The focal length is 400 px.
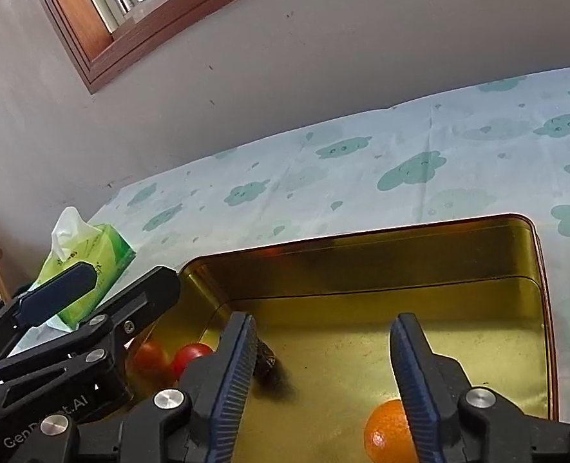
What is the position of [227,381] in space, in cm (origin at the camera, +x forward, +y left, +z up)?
(9.0, 1.4, -3.6)

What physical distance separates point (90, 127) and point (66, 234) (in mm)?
669

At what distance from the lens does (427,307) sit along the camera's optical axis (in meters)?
0.22

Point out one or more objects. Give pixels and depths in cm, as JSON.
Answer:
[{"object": "orange", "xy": [388, 438], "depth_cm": 14.2}]

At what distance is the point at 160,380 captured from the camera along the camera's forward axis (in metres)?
0.25

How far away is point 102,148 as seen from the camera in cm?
99.1

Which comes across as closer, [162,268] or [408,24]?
[162,268]

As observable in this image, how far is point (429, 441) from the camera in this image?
72mm

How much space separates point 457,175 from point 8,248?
2.67 m

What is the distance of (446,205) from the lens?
0.28 m

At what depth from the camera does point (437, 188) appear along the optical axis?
30.3 cm

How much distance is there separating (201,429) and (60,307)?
17.6 centimetres

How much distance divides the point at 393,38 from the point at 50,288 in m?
0.54

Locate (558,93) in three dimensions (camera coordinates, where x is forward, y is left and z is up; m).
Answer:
(0.320, -0.281, 0.143)

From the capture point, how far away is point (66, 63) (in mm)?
837

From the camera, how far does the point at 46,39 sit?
813 millimetres

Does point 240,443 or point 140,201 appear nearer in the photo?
point 240,443

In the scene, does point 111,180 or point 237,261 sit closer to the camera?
point 237,261
